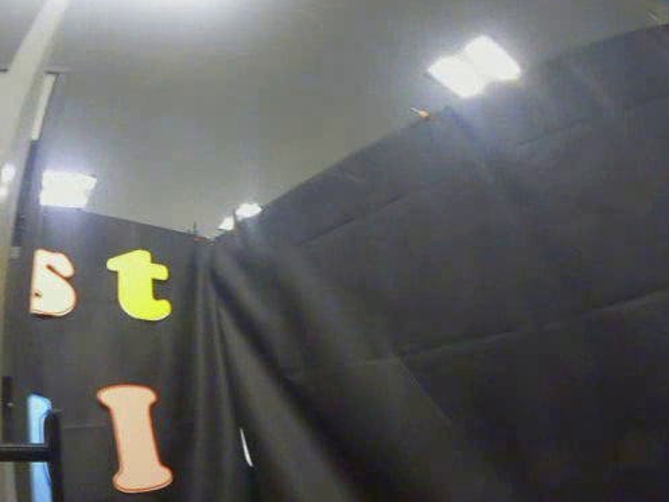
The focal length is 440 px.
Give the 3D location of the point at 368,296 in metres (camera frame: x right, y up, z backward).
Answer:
(0.074, -0.108, -0.932)

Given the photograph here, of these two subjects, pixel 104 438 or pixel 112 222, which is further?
pixel 112 222

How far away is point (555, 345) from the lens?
658 mm

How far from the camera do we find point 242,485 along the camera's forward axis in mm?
908

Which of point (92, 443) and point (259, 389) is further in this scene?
point (259, 389)

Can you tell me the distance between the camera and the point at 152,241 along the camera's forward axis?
1.195m

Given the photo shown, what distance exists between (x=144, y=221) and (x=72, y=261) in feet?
1.106

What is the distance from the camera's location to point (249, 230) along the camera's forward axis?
4.154ft

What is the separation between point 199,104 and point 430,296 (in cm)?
124.3

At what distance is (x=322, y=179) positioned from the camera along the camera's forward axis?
1157 millimetres

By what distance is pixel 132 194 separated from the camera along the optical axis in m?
1.287

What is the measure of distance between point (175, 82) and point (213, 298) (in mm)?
978

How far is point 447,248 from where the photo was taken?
851 mm

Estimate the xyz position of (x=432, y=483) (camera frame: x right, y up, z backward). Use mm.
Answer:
(213, -455, -677)

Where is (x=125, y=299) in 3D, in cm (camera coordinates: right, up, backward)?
(-53.4, -13.0, -101.2)

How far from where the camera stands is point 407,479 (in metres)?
0.706

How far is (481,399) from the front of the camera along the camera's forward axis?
2.307ft

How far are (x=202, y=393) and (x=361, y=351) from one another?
1.475 feet

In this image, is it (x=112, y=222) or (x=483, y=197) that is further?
(x=112, y=222)

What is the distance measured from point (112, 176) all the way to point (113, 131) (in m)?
0.245

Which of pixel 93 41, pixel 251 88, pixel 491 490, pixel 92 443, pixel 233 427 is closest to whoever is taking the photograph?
pixel 491 490

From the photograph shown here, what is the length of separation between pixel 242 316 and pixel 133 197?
588 mm

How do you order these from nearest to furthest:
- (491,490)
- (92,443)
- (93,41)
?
(491,490), (92,443), (93,41)
